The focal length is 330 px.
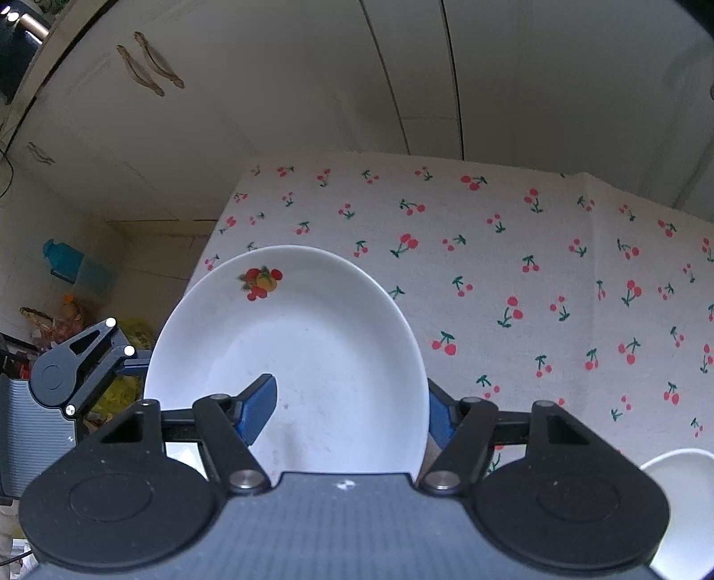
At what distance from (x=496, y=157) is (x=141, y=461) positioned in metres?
0.518

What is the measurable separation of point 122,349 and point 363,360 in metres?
0.170

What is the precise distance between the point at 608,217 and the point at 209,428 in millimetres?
233

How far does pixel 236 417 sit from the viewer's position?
9.5 centimetres

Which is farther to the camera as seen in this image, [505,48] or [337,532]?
[505,48]

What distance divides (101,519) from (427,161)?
9.80 inches

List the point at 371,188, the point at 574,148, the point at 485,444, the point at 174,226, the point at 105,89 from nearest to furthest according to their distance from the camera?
1. the point at 485,444
2. the point at 371,188
3. the point at 574,148
4. the point at 105,89
5. the point at 174,226

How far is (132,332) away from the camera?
945mm

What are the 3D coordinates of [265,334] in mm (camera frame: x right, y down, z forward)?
(-44, 16, 181)

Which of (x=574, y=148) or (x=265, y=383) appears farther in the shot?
(x=574, y=148)

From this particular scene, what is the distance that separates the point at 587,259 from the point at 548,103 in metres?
0.280

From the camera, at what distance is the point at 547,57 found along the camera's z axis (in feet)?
0.771

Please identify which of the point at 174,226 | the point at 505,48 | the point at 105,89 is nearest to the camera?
the point at 505,48

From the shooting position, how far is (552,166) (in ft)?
1.282

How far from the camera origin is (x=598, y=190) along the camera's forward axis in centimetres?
16.1

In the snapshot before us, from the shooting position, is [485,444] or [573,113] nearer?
[485,444]

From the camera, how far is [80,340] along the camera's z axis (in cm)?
18.1

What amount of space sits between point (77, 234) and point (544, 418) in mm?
1690

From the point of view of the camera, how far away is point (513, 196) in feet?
0.611

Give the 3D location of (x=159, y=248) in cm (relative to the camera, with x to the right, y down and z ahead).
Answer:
(-75.4, -23.3, 118.5)

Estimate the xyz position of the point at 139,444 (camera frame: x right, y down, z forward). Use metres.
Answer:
(-0.048, 0.033, 0.062)

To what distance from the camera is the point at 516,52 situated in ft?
0.816

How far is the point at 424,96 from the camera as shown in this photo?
1.191 ft
